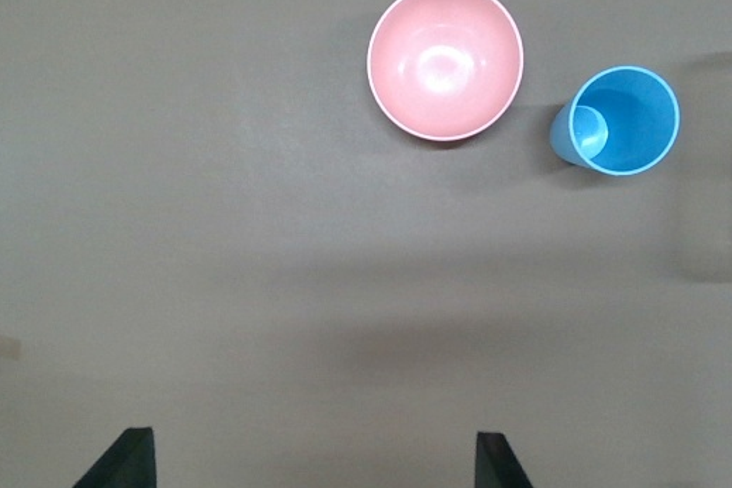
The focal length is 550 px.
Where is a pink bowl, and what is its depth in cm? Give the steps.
Location: (444, 48)
Edge pixels: (367, 61), (522, 61)
Span in pixels = 522 − 367 = 155 px
True span ≈ 13.6 cm
Distance from the camera = focal length × true span / span in pixels = 550 × 13.6 / 155 = 48.3 cm
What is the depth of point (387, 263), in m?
0.55
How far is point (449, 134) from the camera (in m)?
0.49
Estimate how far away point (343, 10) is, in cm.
52.9
